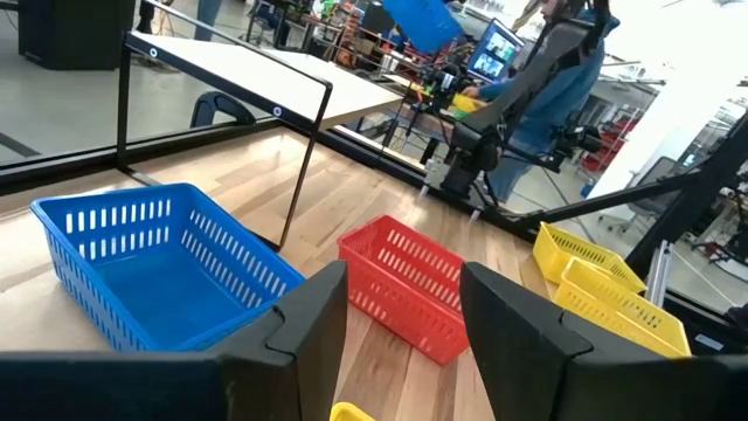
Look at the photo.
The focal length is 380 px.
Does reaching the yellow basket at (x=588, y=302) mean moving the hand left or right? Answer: Pretty sure it's right.
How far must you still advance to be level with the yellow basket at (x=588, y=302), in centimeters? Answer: Close to 30.8 centimeters.
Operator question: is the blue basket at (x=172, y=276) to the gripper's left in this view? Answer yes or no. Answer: yes
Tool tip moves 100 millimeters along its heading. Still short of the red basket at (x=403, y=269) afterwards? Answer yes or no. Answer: yes
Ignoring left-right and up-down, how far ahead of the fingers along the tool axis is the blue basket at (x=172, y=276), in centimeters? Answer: Still 17.4 centimeters.
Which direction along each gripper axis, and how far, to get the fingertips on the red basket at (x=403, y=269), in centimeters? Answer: The fingertips will meet the red basket at (x=403, y=269) after a gripper-frame move of 2.0 centimeters to the right, 15.3 centimeters down and 29.2 centimeters forward.
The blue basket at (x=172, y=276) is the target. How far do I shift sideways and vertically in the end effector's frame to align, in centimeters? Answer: The gripper should go 17.7 centimeters to the left and 9.7 centimeters down.
